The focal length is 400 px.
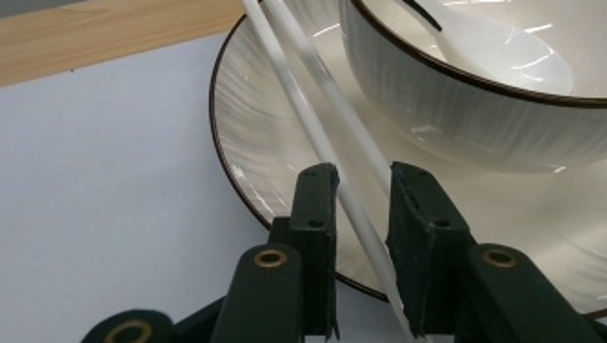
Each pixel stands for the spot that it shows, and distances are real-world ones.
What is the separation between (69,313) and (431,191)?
0.412ft

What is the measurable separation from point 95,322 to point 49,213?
0.168 feet

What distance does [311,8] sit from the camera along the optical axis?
0.18 metres

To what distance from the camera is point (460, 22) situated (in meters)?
0.14

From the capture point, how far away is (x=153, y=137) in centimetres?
17.7

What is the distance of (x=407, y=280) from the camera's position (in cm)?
8.3

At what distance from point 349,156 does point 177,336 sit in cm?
10.9

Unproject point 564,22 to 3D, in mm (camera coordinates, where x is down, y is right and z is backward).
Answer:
(-57, 99, -145)

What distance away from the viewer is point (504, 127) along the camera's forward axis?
0.304 feet

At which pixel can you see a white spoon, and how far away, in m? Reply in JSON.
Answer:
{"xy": [480, 42], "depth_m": 0.144}

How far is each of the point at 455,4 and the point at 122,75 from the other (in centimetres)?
15.8

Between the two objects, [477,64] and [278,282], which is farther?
[477,64]

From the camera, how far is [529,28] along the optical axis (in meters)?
0.15

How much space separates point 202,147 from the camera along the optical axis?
17.2 centimetres

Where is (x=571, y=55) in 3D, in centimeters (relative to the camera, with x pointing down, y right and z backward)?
(-4.4, 10.2, -14.5)

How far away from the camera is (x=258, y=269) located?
6.6cm

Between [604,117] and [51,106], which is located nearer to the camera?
[604,117]

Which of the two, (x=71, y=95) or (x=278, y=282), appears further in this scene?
(x=71, y=95)
